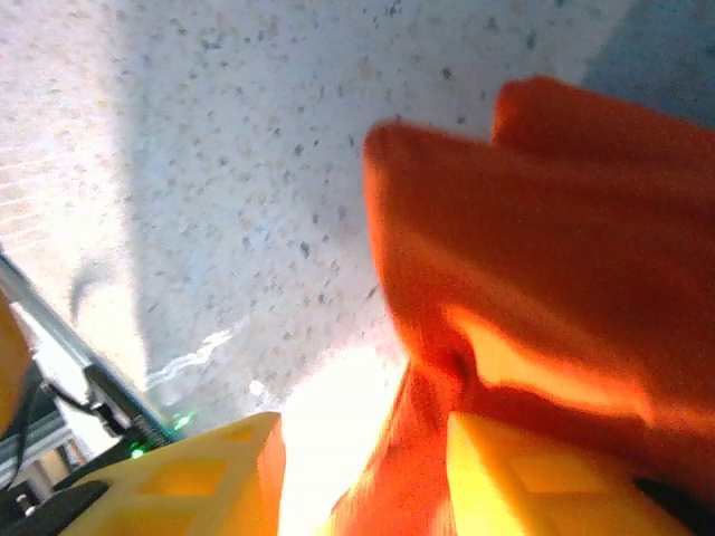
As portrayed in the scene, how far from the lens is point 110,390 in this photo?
33.6cm

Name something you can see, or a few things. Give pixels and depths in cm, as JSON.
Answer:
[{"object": "t-shirt", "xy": [559, 257], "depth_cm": 5.9}]

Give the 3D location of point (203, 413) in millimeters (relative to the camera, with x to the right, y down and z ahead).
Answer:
(-87, 79, 243)

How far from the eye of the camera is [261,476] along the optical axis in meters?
0.074

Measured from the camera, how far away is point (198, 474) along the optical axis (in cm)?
7.1

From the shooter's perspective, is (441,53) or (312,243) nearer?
(441,53)

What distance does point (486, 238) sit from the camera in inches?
2.46

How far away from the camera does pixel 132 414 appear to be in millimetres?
321

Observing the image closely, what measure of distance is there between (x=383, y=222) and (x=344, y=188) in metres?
0.042

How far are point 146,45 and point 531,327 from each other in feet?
0.459

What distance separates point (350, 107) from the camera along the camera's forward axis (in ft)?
0.319

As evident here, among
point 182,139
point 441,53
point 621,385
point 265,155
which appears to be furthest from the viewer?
point 182,139

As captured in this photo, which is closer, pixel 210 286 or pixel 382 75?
pixel 382 75

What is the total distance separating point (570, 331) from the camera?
0.194 ft

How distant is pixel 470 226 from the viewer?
0.063 m

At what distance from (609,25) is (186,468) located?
94 millimetres

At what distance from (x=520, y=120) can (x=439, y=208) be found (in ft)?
0.055

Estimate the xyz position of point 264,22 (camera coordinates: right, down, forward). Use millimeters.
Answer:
(-22, -59, 102)
